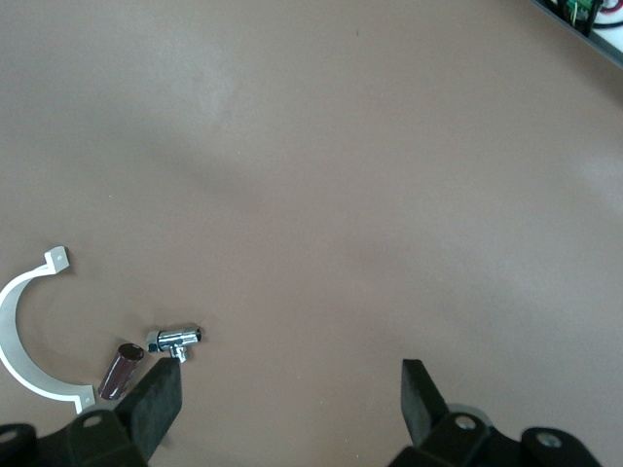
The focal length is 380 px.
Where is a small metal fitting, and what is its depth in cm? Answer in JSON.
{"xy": [175, 340], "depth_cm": 42.7}
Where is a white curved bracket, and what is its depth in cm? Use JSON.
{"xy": [11, 340], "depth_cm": 44.6}
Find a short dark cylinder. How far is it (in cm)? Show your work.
Location: (120, 369)
Opposite edges: (104, 398), (135, 345)
Apparent size = √((135 - 104)² + (398 - 345)²) = 61 px
Actual size ≈ 6.8 cm
Distance = focal length × actual size / apparent size = 380 × 6.8 / 61 = 42.4 cm
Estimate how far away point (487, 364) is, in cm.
43.9
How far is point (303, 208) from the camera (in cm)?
41.6
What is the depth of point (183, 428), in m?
0.466
